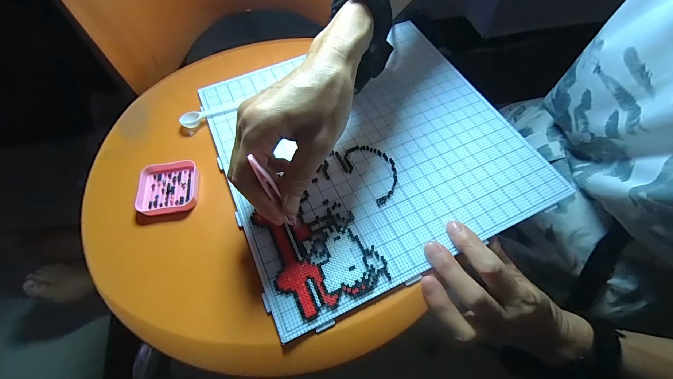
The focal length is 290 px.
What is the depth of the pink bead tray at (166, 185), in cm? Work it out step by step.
Edges: (137, 188), (198, 188)
True size ≈ 5.6 cm
Apparent size = 198 − 137 = 61 px
Distance from the camera = focal length × true size ÷ apparent size = 290 × 5.6 ÷ 61 = 26.6 cm
